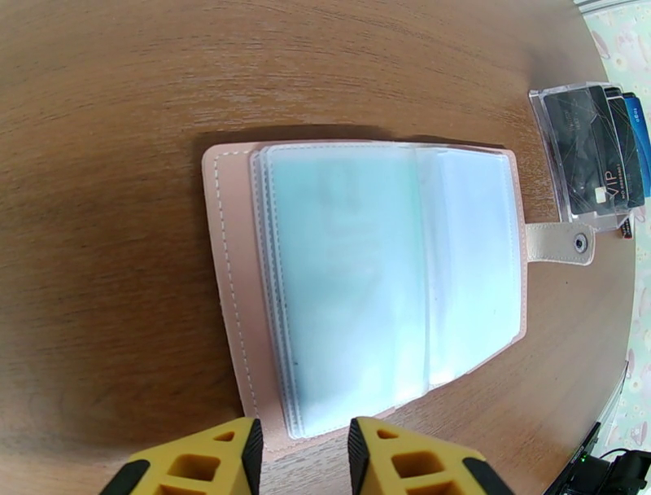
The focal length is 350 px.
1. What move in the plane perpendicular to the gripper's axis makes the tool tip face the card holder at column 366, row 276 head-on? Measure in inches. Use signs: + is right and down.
(+0.6, -1.1)
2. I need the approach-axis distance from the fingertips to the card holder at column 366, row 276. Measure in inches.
1.5
